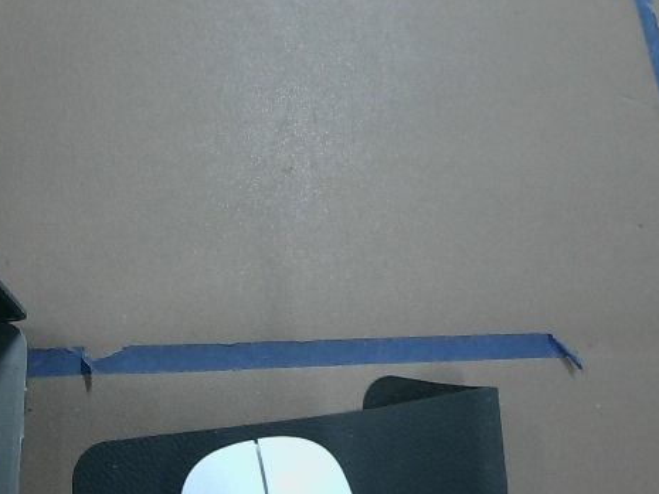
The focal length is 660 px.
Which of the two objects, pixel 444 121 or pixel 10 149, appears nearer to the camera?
pixel 10 149

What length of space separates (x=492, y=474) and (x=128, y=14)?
230 mm

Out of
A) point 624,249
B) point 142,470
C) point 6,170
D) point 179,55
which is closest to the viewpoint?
point 142,470

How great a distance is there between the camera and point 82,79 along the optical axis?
0.853 feet

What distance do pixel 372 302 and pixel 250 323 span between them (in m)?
0.049

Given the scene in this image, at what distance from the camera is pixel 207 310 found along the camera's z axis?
0.240 meters

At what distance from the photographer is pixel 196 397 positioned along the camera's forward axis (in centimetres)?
22.9

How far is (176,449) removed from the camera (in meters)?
0.219

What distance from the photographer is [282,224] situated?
10.22 inches

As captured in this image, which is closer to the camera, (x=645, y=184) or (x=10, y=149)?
(x=10, y=149)

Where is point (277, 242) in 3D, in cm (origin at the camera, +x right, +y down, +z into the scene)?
(-2.0, -0.2, 25.6)

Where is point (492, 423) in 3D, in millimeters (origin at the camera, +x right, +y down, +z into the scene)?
(57, 63, 234)

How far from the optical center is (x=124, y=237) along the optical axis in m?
0.242

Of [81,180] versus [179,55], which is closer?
[81,180]

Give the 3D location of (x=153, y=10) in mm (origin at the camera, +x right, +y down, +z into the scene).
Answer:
(-74, -100, 279)

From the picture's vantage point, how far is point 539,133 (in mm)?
306

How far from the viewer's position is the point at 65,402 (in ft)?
0.713

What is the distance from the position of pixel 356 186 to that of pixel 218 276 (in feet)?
0.228

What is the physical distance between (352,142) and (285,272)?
0.217ft

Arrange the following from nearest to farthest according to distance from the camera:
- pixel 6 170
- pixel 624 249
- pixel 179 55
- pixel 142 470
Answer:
pixel 142 470 → pixel 6 170 → pixel 179 55 → pixel 624 249

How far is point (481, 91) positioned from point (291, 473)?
0.624 feet

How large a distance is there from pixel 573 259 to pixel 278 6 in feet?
0.556

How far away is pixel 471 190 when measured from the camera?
28.6cm
